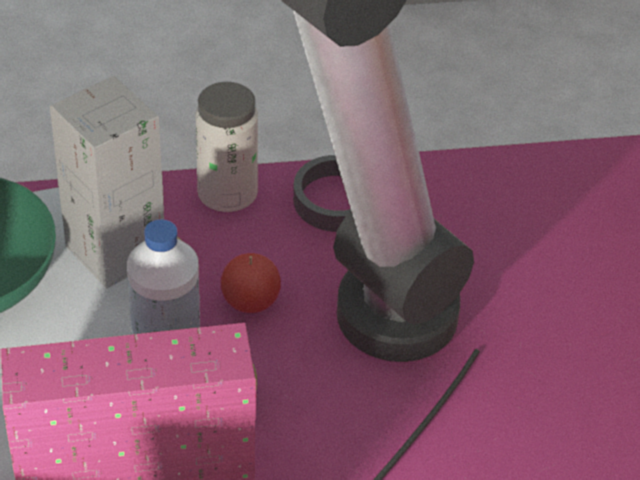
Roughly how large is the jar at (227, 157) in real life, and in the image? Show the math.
True span: about 14.1 cm
Edge pixels: (227, 81), (227, 211)
Span in pixels = 211 - 81 = 130 px
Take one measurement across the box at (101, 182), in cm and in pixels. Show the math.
True span: about 10.4 cm
Edge pixels: (59, 187), (161, 176)
Span in pixels = sqrt((161 - 59)^2 + (187 - 176)^2) = 103 px
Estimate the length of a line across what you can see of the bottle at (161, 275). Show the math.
True span: about 6.5 cm
Edge pixels: (128, 278), (198, 273)
Span in pixels = sqrt((198 - 128)^2 + (278 - 273)^2) = 70 px
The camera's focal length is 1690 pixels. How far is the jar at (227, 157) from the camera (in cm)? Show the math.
Depth = focal length * true span / span in pixels = 1690 * 14.1 / 130 = 183.3 cm
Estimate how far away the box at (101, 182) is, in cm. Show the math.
Depth = focal length * true span / span in pixels = 1690 * 10.4 / 103 = 170.6 cm
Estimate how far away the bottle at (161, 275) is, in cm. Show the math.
Depth = focal length * true span / span in pixels = 1690 * 6.5 / 70 = 156.9 cm
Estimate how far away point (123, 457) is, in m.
1.454
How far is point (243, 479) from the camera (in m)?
1.507
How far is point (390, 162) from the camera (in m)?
1.440
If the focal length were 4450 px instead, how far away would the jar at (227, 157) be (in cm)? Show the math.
Depth = focal length * true span / span in pixels = 4450 * 14.1 / 130 = 482.7 cm
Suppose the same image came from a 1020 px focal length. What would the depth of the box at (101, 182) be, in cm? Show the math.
Depth = focal length * true span / span in pixels = 1020 * 10.4 / 103 = 103.0 cm
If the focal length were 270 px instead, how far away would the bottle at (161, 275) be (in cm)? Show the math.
Depth = focal length * true span / span in pixels = 270 * 6.5 / 70 = 25.1 cm
